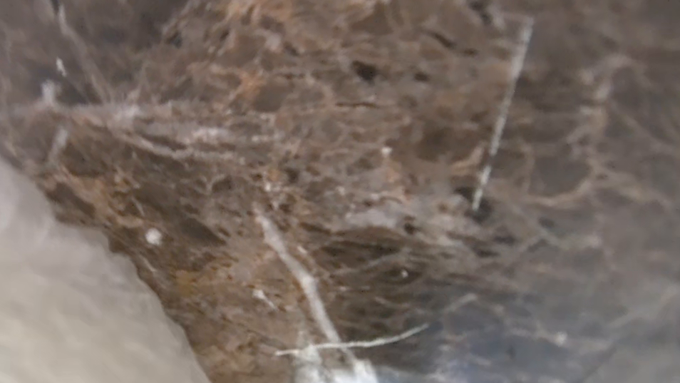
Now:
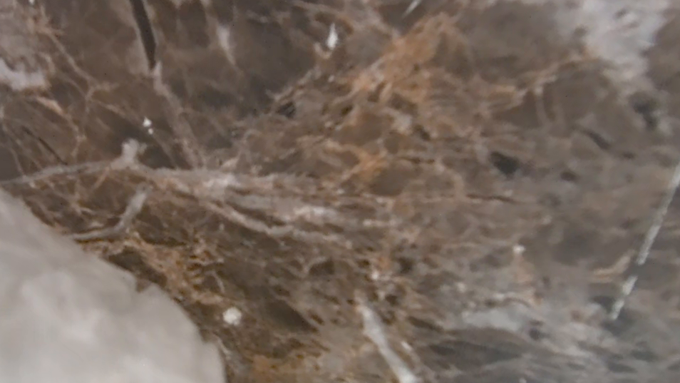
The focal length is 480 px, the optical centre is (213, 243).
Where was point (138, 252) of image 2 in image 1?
[68, 185]
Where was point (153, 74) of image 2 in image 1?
[58, 18]
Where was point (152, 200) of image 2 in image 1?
[74, 136]
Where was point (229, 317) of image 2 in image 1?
[151, 237]
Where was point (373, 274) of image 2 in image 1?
[266, 186]
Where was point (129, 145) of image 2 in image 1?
[47, 87]
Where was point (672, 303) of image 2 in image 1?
[524, 188]
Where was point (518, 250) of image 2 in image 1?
[386, 151]
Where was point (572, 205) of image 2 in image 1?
[426, 104]
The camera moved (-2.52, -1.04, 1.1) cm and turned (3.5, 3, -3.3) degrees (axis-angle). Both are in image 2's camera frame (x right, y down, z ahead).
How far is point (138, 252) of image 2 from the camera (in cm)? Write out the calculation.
Same point in image 1: (68, 185)
Lens distortion: small
Corrected for the turn = (68, 185) rotated by (-3.5, -3, 3.3) degrees = (44, 205)
Shift in x = 44 - 138 = -94 px
Pixels from centre = 44 - 213 = -169 px
Depth = (focal length * move right - pixels from centre * move ahead) / shift = (480 * (-2.52) - (-169) * 1.1) / (-94) = (-1209.6 - (-185.9)) / (-94) = -1023.7 / (-94) = 10.9 cm
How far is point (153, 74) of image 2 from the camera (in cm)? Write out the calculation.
Same point in image 1: (58, 18)
Lens distortion: small, but non-square pixels can throw off triangulation
Estimated depth ~ 9.6 cm
